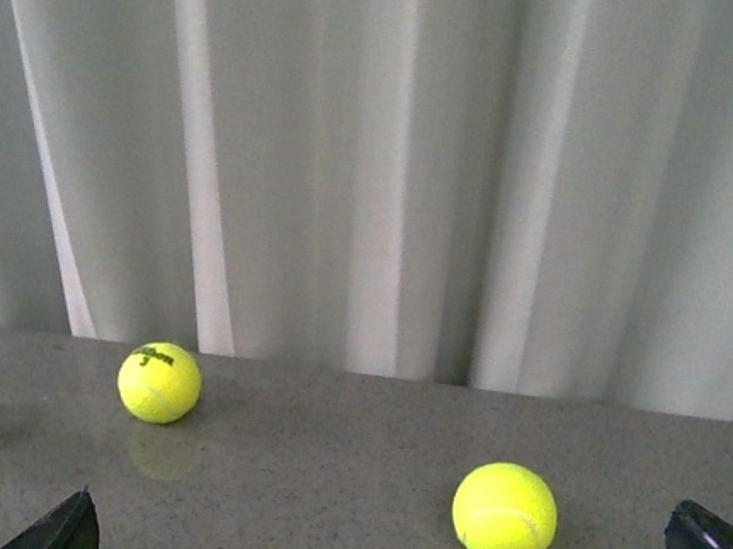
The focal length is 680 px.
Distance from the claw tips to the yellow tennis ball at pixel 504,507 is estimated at 14.0 inches.
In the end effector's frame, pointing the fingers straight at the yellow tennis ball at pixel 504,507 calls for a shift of 4.4 inches to the right and 8.8 inches down.
